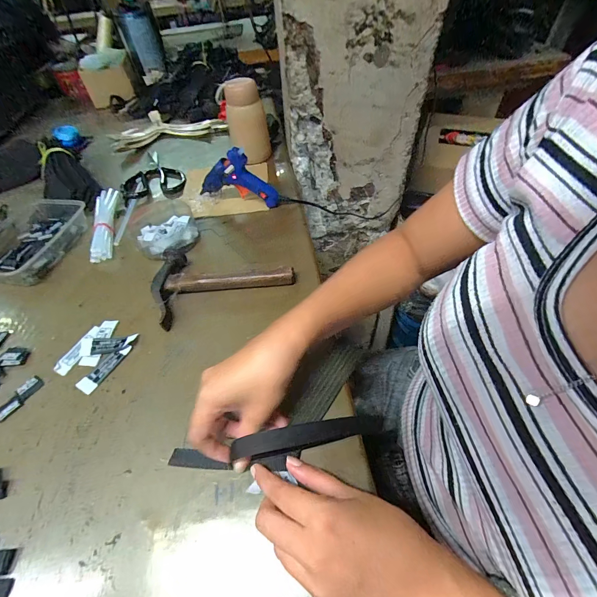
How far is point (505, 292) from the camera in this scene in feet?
0.611

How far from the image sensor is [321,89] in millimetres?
451

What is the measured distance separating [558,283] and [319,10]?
0.427 meters

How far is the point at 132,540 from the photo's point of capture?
0.251m

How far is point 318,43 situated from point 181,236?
327mm

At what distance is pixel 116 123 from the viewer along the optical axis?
3.079 feet

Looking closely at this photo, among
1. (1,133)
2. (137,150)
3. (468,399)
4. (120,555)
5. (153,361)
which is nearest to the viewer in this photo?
(468,399)

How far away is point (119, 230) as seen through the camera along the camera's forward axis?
0.565 meters

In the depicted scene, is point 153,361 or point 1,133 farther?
point 1,133

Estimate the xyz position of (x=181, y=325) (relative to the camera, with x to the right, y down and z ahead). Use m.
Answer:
(-0.149, 0.035, 0.390)

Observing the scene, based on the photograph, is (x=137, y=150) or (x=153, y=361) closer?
(x=153, y=361)

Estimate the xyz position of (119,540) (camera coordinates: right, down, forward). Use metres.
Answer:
(-0.147, 0.199, 0.251)

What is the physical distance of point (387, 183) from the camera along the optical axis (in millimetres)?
584

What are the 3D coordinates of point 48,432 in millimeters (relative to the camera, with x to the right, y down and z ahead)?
(-255, 136, 310)

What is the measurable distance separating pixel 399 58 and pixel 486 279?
1.311 ft

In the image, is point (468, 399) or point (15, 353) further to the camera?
point (15, 353)

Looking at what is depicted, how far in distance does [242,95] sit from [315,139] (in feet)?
0.534

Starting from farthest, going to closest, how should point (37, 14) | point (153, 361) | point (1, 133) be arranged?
point (37, 14), point (1, 133), point (153, 361)

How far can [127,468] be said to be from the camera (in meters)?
0.284

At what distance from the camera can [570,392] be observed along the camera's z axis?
149 millimetres

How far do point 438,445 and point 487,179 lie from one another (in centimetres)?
23.1

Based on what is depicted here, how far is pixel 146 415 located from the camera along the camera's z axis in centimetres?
31.8
